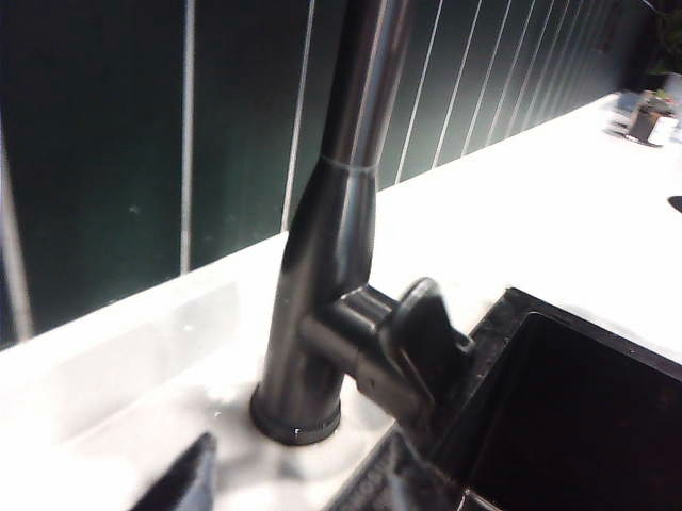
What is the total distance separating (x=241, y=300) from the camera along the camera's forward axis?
11.32 inches

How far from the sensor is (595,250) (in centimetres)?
53.2

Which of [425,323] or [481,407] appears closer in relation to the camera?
[425,323]

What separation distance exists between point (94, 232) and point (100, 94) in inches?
2.23

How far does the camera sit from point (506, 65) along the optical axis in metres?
0.552

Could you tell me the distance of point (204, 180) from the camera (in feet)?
0.791

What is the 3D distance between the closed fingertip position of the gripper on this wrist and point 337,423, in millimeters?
170

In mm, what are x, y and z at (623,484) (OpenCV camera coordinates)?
(220, 184, 390)

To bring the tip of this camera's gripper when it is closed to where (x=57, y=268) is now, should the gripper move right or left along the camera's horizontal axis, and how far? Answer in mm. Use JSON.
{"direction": "left", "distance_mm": 109}

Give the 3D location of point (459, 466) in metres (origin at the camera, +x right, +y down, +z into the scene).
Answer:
(0.089, 0.171, 0.395)

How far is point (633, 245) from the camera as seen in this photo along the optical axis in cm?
56.9

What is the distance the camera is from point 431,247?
467 millimetres

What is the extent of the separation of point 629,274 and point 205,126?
452 mm

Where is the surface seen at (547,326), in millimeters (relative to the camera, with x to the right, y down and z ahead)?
(159, 56, 391)

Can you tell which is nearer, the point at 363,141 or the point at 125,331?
the point at 363,141

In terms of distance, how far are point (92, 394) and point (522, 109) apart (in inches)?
25.36

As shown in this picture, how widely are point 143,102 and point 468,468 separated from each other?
40.7 cm

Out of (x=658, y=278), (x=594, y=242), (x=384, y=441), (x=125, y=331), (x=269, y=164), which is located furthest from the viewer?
(x=594, y=242)

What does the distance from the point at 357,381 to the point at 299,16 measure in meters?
0.186

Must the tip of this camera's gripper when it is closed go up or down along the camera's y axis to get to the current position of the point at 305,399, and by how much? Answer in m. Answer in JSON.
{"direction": "down", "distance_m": 0.031}

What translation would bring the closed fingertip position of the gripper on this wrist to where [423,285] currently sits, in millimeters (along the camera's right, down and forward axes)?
(27, -31, 23)

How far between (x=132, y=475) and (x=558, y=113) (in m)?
0.914

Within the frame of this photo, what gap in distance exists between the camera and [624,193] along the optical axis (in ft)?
2.449

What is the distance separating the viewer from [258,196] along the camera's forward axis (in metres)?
0.283

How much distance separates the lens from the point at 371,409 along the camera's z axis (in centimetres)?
27.5

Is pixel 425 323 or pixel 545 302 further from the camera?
pixel 545 302

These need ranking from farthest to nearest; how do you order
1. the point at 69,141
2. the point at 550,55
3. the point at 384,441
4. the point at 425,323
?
1. the point at 550,55
2. the point at 384,441
3. the point at 69,141
4. the point at 425,323
